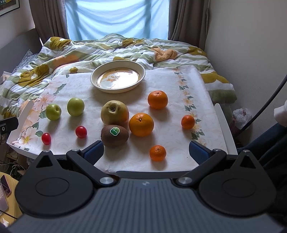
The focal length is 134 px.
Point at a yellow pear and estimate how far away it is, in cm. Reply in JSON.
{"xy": [114, 112], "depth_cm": 29.7}
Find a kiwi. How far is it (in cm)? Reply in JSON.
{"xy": [114, 135], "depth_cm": 27.2}
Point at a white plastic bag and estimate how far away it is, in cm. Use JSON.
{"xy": [241, 116], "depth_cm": 68.5}
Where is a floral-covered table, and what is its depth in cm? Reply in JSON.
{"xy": [170, 86], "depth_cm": 44.9}
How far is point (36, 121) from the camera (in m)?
0.33
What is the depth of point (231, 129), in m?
0.71
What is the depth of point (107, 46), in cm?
106.6
